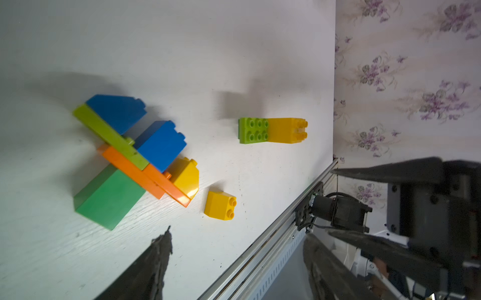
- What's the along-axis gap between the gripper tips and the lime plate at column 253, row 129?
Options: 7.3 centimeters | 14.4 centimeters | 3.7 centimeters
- 14.4 centimeters
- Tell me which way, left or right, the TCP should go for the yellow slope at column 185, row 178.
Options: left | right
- left
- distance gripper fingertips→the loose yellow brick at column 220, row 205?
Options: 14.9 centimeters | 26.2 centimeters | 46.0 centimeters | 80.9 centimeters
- 14.9 centimeters
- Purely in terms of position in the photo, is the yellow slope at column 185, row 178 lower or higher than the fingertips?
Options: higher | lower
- higher
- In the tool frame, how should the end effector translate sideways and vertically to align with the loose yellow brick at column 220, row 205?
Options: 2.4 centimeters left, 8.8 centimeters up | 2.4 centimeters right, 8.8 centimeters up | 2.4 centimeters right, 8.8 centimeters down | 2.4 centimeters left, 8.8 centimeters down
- 2.4 centimeters left, 8.8 centimeters down
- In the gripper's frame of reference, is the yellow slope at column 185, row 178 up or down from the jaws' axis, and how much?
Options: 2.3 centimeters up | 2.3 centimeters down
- 2.3 centimeters down
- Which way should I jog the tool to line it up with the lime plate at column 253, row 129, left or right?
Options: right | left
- right
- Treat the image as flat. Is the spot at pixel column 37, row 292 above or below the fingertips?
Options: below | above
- below
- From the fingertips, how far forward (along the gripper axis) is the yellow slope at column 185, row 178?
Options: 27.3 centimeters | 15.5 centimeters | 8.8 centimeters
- 8.8 centimeters
